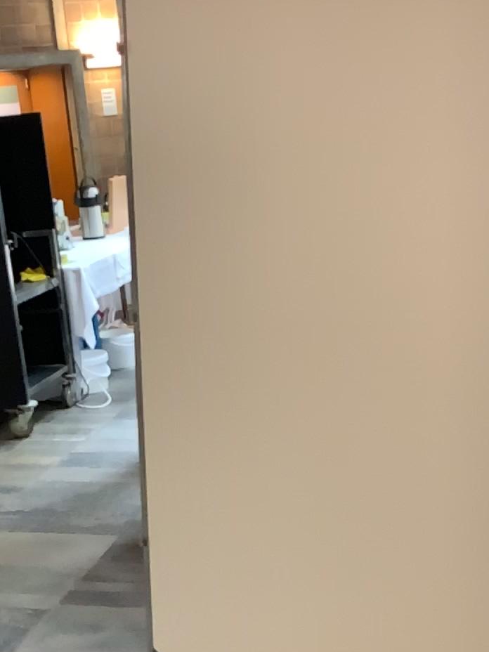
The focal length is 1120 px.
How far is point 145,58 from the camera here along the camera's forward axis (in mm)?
2341

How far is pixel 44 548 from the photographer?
398 cm

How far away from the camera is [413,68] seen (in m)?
1.70

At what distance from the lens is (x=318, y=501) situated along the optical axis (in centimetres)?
210

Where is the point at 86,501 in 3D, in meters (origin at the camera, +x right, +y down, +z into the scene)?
(-0.63, 0.70, 4.44)

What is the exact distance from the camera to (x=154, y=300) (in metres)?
2.54

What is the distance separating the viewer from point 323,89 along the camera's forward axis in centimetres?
189

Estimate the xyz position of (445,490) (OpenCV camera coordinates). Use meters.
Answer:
(0.32, 0.27, 1.80)

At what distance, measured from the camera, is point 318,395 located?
205cm

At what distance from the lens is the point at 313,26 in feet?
6.20

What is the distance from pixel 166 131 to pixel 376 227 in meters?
0.67

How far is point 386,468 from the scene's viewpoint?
191 centimetres

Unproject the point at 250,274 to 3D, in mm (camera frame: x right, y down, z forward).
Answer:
(10, -99, 2175)
